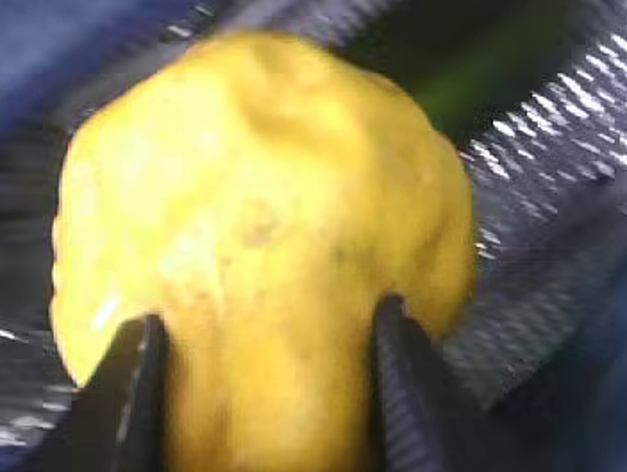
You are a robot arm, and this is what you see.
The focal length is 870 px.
What's the camera depth reading for the pear at x=263, y=324?
A: 19 centimetres
B: 10 centimetres
Answer: B
What's the camera depth reading for the spot at x=345, y=403?
A: 25 centimetres
B: 10 centimetres
C: 16 centimetres
D: 39 centimetres
Answer: B
What's the camera depth reading for the spot at x=417, y=433?
A: 42 centimetres
B: 91 centimetres
C: 19 centimetres
D: 9 centimetres
Answer: D
What's the camera depth reading for the spot at x=156, y=133?
A: 23 centimetres
B: 45 centimetres
C: 11 centimetres
Answer: C
What's the camera depth reading for the spot at x=409, y=181?
A: 12 centimetres
B: 3 centimetres
C: 6 centimetres
Answer: A
